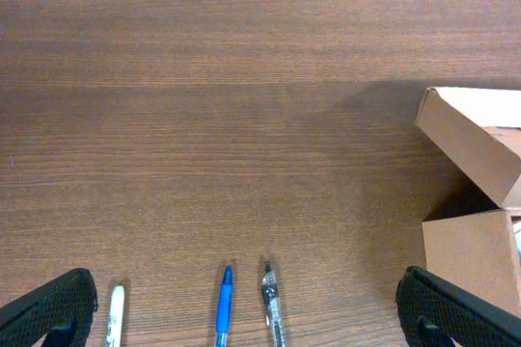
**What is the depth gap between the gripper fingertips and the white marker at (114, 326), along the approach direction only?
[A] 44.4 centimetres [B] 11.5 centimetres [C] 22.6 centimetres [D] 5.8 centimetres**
B

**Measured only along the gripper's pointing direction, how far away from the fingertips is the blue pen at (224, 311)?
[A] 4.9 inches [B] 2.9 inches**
A

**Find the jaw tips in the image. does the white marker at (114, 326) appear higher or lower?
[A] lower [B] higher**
A

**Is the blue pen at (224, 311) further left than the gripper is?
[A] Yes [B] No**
A

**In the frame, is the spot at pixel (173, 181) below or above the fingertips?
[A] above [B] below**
A

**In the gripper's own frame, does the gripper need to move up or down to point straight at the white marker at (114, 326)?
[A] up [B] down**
B

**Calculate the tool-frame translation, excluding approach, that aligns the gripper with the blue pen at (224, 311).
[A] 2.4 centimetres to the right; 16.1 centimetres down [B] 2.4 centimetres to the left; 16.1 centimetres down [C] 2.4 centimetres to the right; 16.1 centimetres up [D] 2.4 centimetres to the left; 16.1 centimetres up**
B

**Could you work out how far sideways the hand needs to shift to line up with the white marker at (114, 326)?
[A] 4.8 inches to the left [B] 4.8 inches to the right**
A

